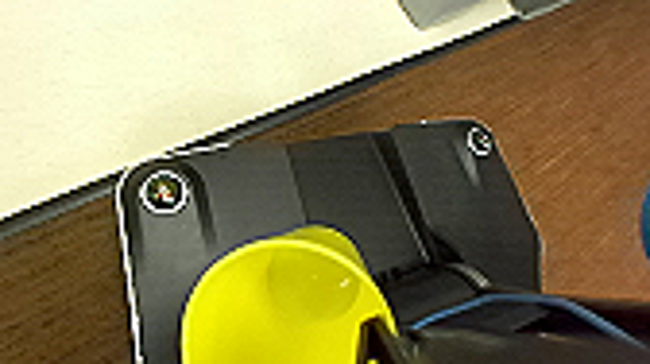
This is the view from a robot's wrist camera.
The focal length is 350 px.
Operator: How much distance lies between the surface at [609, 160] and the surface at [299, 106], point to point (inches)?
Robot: 43.9 inches
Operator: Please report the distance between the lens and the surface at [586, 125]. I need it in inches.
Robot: I'd say 48.1 inches.
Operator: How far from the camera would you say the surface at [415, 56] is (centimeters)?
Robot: The surface at [415, 56] sits about 103.3 centimeters away.
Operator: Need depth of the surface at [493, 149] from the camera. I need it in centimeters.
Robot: Roughly 66.2 centimeters.
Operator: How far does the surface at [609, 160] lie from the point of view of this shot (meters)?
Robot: Somewhere near 1.224 meters.
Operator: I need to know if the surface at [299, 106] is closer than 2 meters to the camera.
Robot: yes
